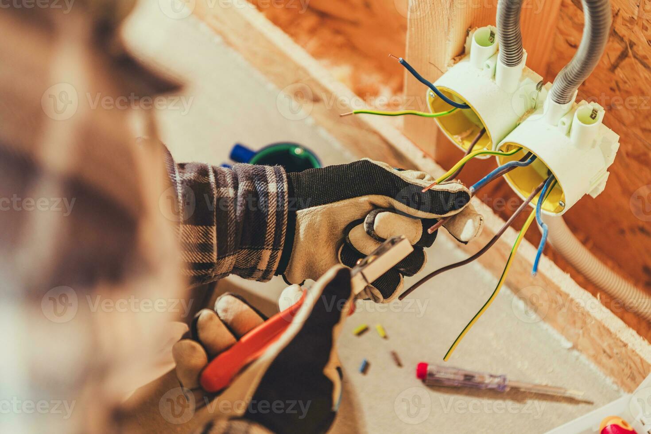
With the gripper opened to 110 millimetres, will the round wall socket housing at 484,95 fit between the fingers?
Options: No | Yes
Yes
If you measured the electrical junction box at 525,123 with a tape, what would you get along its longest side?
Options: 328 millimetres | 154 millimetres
154 millimetres
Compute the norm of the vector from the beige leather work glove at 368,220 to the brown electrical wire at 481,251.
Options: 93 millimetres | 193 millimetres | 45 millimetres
93 millimetres
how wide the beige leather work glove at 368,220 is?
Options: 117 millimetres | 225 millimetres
117 millimetres
